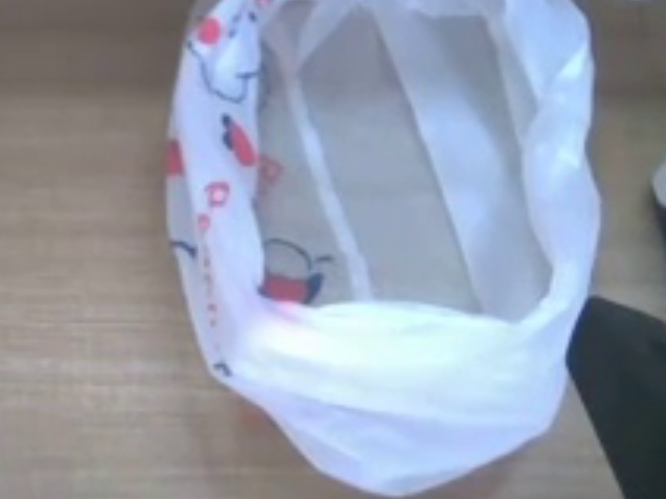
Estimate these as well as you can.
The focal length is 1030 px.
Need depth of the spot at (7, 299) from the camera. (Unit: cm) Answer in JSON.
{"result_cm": 47.4}

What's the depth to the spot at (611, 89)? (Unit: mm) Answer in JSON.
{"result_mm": 654}

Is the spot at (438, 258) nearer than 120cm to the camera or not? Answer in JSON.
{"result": true}

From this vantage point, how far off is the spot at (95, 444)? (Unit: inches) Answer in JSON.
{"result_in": 17.1}

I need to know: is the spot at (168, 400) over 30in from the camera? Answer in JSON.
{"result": false}

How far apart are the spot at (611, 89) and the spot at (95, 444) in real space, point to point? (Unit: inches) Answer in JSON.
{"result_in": 14.6}

